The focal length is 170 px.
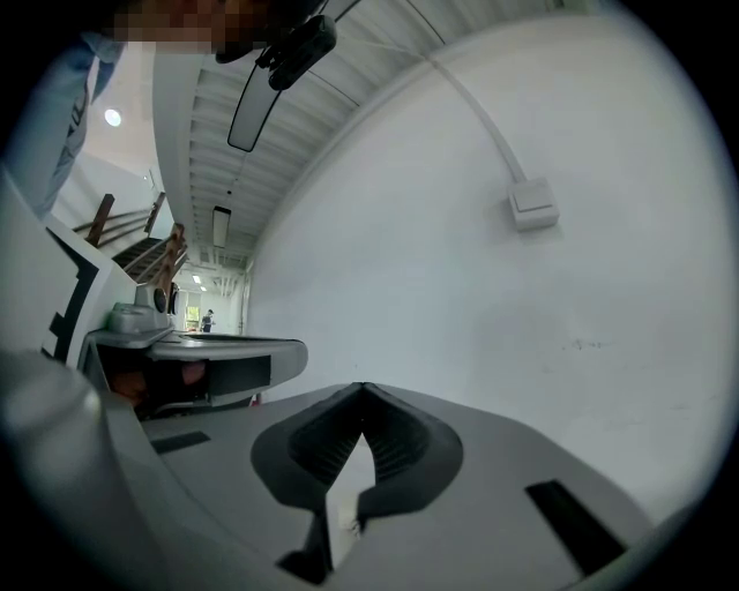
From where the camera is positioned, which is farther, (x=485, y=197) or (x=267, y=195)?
(x=267, y=195)

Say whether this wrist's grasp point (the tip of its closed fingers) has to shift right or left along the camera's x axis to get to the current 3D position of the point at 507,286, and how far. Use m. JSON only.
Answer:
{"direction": "right", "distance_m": 0.279}

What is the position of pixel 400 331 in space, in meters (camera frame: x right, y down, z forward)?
(0.083, 0.100, 0.458)

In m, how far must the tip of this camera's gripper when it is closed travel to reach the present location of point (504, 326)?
0.324

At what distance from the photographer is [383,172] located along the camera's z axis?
578mm

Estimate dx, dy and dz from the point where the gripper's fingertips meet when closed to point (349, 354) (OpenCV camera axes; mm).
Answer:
(-63, 158, 485)

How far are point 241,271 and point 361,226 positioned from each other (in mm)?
4166

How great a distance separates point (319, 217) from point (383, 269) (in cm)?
61.4

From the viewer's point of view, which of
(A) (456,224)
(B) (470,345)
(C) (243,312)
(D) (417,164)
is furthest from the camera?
(C) (243,312)

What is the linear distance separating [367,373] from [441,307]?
310 mm

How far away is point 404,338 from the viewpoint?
444 mm

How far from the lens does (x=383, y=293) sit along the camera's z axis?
51.5cm

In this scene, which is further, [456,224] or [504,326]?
[456,224]

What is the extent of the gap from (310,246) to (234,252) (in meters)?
2.792

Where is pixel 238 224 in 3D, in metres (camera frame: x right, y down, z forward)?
(-2.008, -1.083, 2.201)

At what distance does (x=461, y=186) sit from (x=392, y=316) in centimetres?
39.4

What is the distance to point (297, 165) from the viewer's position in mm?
1349

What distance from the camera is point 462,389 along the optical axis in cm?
32.3

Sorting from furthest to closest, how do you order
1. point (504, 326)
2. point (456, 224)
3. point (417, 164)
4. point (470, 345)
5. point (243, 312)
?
1. point (243, 312)
2. point (417, 164)
3. point (456, 224)
4. point (470, 345)
5. point (504, 326)

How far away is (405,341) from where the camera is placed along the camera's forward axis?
442 millimetres

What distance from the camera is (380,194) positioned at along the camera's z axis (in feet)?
1.890

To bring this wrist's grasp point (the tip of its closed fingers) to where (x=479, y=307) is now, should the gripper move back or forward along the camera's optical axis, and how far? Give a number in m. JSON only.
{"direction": "forward", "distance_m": 0.219}

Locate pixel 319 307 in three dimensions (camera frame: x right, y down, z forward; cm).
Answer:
(-22.8, 5.8, 77.7)

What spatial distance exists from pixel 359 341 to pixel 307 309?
410mm

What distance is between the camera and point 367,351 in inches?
21.00

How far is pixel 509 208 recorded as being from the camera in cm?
29.0
